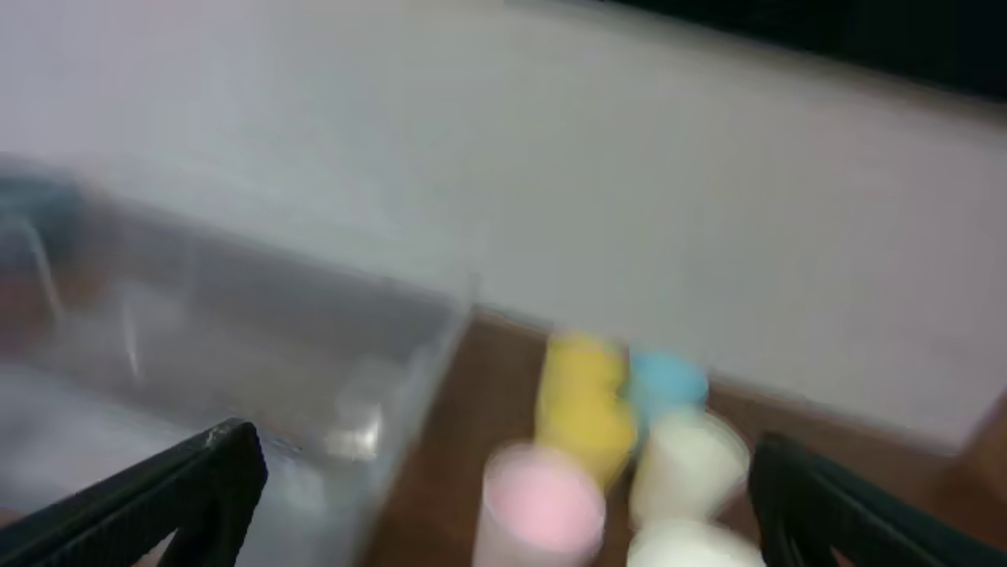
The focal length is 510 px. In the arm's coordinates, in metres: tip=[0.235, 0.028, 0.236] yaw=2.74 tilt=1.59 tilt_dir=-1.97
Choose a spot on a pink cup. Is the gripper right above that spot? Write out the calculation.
Pink cup: pixel (540, 503)
Where the gripper would land: below the image
Error right in the image ~ 0.065 m
Error up in the image ~ 0.186 m
Image right, in the arm's axes = (cos(yaw), sin(yaw)) = (cos(2.74), sin(2.74)) = (-0.920, 0.391)
Image up, in the arm's axes = (-sin(yaw), cos(yaw)) = (-0.391, -0.920)
Move = error right * image right + error up * image up = 0.065 * (-0.920, 0.391) + 0.186 * (-0.391, -0.920) = (-0.133, -0.146) m
Goal = tip + move = (0.235, 0.028) + (-0.133, -0.146) = (0.102, -0.118) m
Length of the move = sqrt((-0.133)**2 + (-0.146)**2) = 0.197 m
Lined up (within 0.02 m)? 0.197 >= 0.02, so no
